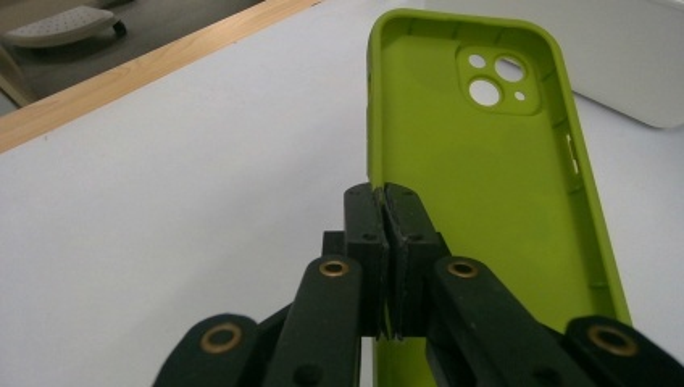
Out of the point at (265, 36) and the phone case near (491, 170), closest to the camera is the phone case near (491, 170).
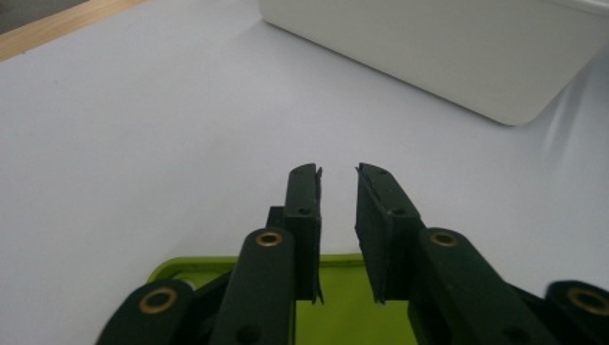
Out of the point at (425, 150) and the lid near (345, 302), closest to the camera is the lid near (345, 302).
